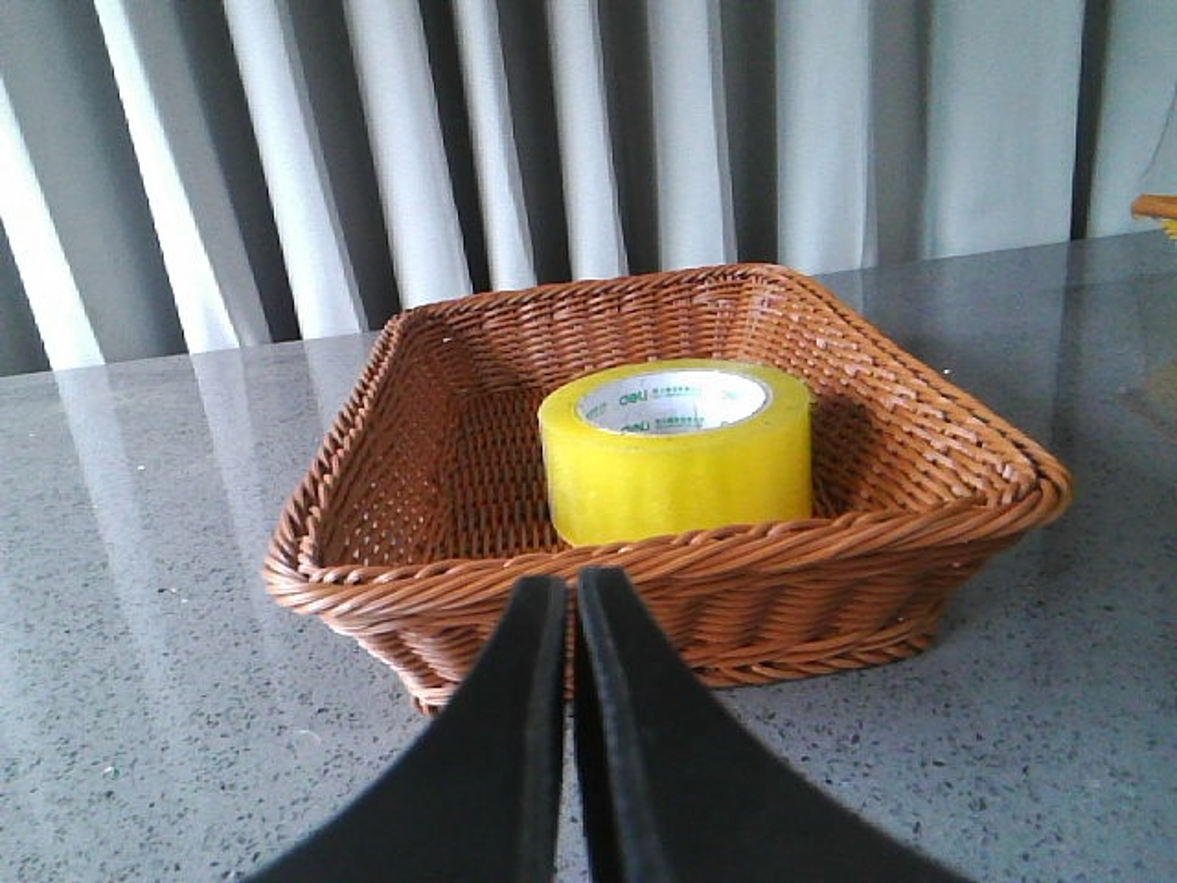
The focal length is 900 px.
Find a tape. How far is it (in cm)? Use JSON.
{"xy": [675, 446], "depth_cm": 32.1}
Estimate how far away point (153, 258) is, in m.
0.774
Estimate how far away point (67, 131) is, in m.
0.718
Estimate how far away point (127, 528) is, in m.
0.461
